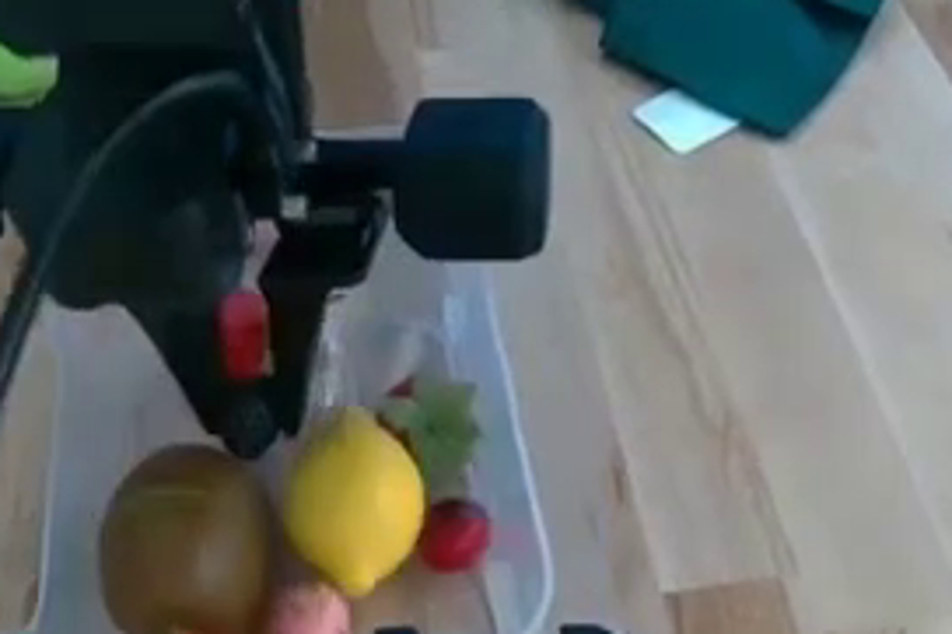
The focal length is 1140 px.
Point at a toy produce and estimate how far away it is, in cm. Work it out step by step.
Location: (183, 516)
Endpoints: (99, 546), (271, 546)
Span in pixels = 271 - 99 = 172 px
Actual span: about 5.0 cm
Depth = focal length * actual span / span in pixels = 1140 * 5.0 / 172 = 33.1 cm
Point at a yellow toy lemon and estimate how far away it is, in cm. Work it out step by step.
Location: (355, 499)
Endpoints: (306, 557), (404, 447)
Span in pixels = sqrt((404 - 306)^2 + (557 - 447)^2) = 147 px
Actual span: about 4.3 cm
Depth = focal length * actual span / span in pixels = 1140 * 4.3 / 147 = 33.3 cm
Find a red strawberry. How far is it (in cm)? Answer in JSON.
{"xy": [456, 530], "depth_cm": 35.1}
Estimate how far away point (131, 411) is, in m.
0.421
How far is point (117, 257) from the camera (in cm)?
23.1
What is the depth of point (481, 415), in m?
0.379
